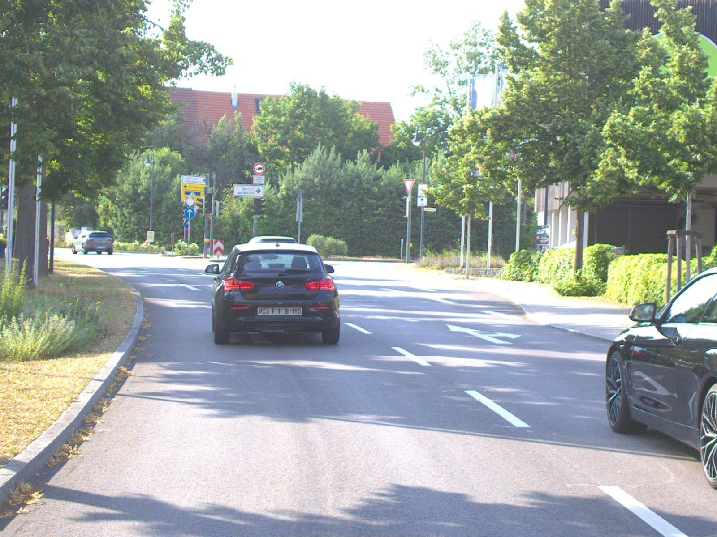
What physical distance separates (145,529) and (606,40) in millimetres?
31533

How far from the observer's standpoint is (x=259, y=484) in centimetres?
951

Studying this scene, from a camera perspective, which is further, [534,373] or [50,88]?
[50,88]

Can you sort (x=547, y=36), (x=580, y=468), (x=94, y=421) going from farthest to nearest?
(x=547, y=36) → (x=94, y=421) → (x=580, y=468)

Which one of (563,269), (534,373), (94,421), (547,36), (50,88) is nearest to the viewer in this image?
(94,421)

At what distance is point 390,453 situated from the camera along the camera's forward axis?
10983 millimetres

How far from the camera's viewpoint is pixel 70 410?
40.7 ft

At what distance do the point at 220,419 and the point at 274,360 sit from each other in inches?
239

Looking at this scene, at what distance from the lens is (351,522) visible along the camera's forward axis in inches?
326

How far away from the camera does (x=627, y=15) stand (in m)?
38.4

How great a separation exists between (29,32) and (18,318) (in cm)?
485

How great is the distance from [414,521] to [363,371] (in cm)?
929

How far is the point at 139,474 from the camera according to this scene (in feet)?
32.4

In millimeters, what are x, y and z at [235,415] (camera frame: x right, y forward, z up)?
(-1061, 13182, -1254)

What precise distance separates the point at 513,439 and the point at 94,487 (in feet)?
12.4

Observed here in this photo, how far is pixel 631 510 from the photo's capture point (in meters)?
8.75

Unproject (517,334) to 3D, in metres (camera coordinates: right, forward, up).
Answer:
(2.55, 24.74, -1.06)

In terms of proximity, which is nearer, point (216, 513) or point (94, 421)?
point (216, 513)

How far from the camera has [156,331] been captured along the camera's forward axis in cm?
2436

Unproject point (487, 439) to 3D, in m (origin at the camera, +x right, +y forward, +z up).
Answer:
(1.00, 11.84, -1.31)

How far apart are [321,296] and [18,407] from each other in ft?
29.1

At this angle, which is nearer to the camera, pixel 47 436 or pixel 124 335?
pixel 47 436

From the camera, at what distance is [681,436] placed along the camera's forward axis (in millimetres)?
11380
